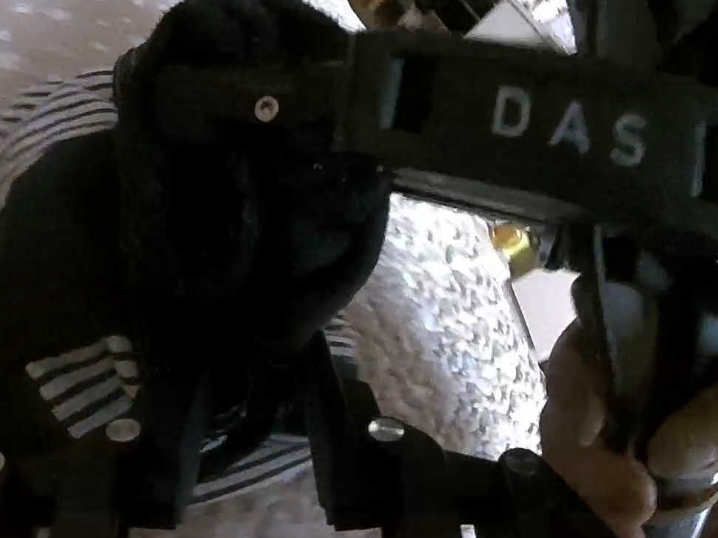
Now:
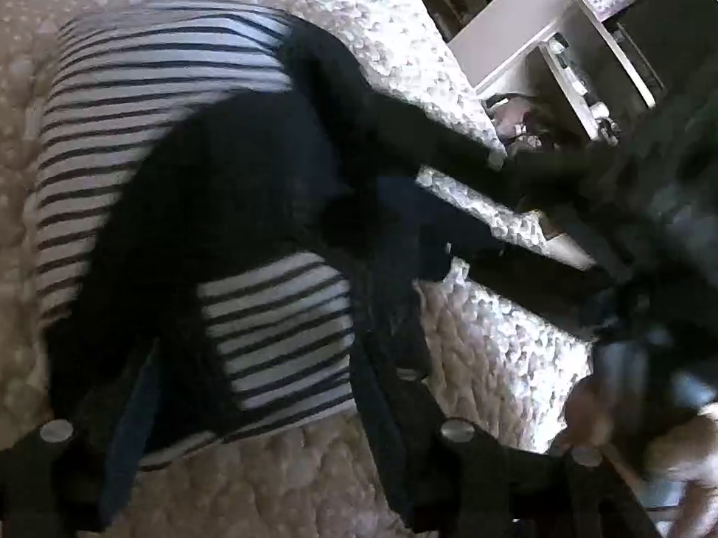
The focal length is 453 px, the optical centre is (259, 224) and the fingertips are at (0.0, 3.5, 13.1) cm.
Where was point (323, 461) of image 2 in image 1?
[264, 522]
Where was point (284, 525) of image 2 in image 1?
out of view
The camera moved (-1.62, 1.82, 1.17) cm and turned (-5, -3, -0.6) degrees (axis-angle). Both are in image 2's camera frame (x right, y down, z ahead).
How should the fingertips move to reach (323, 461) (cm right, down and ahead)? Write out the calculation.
Same point in image 1: (264, 522)
Lens distortion: too large to triangulate
Estimated depth ≈ 15.7 cm
Right of the camera ≈ 2.5 cm
Down from the camera ≈ 9.2 cm
From the fingertips = (right, down, depth) − fingertips = (2.5, 9.2, 15.7) − (0.0, 3.5, 13.1) = (2.5, 5.7, 2.6) cm
Would the fingertips close on that exact spot? no
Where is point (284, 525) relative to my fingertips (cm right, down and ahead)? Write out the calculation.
Same point in image 1: out of view, so can't triangulate
Estimated depth ≈ 14.0 cm
Right of the camera ≈ 0.9 cm
Down from the camera ≈ 11.1 cm
From the fingertips = (right, down, depth) − fingertips = (0.9, 11.1, 14.0) − (0.0, 3.5, 13.1) = (0.9, 7.6, 0.9) cm
Would the fingertips close on that exact spot? no
